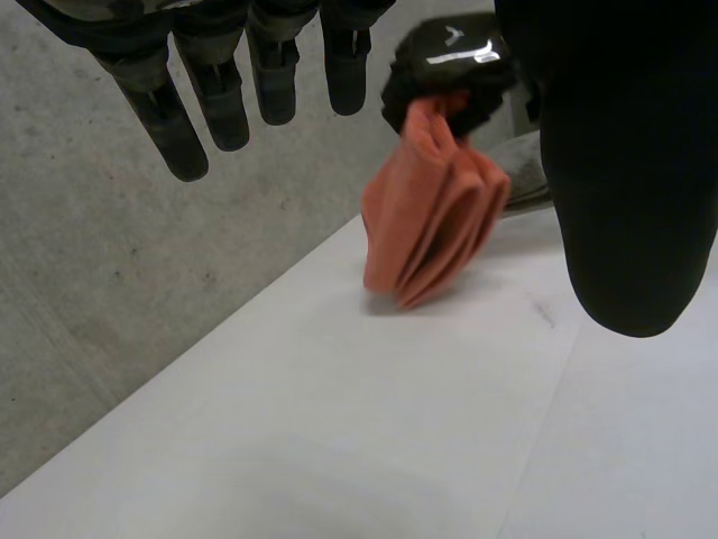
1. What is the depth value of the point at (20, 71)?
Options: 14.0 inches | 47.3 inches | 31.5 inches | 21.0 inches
21.0 inches
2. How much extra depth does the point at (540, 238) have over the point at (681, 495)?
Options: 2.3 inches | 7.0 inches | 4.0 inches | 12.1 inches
12.1 inches
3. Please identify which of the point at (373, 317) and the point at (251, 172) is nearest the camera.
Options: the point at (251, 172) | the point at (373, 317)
the point at (373, 317)
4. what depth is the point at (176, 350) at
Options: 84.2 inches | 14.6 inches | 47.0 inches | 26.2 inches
26.2 inches
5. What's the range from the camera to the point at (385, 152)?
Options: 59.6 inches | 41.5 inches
41.5 inches
